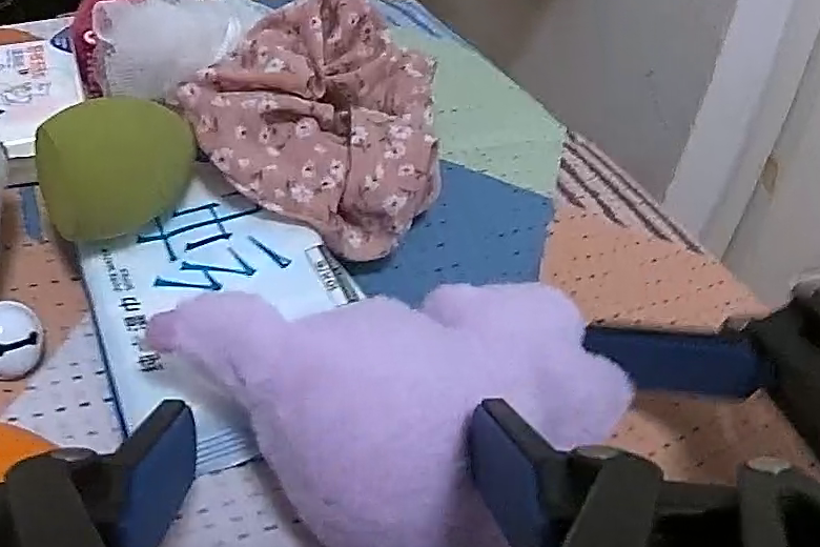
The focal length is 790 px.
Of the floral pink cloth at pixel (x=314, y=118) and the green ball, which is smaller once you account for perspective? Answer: The green ball
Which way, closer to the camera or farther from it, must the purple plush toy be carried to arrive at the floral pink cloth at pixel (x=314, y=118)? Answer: Farther
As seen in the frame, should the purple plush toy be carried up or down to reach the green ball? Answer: Up
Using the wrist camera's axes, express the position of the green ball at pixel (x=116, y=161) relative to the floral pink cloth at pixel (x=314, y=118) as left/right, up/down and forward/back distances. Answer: 54 millimetres to the left, then 16 millimetres down, then 33 millimetres back
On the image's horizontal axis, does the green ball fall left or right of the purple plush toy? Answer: Left
